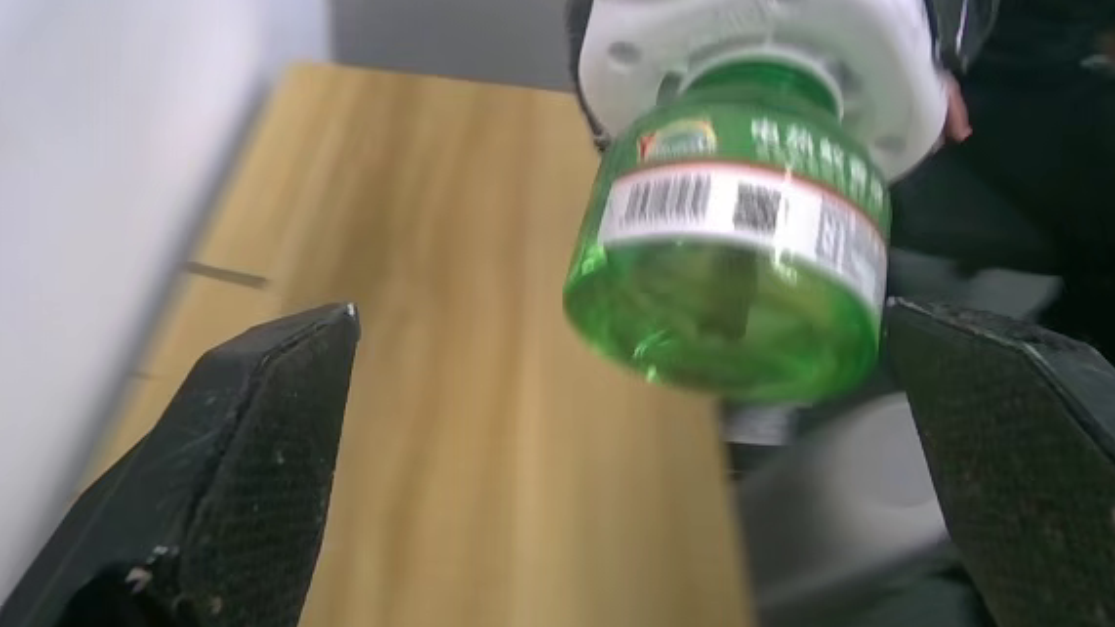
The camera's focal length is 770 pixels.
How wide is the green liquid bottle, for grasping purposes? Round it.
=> 4 centimetres
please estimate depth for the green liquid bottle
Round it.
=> 9 centimetres
